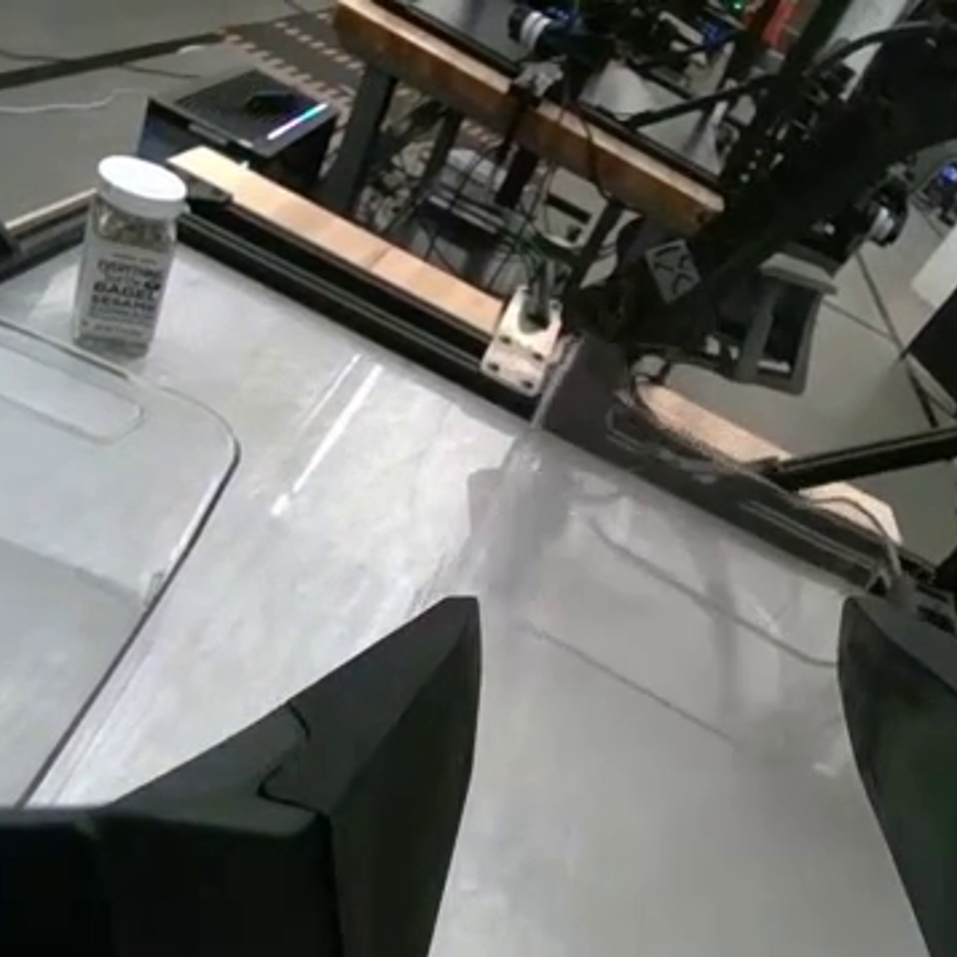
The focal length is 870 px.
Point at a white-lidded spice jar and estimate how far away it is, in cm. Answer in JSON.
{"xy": [140, 188], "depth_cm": 47.7}
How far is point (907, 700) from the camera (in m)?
0.087
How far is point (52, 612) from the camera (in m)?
0.384
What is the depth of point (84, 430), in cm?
47.3
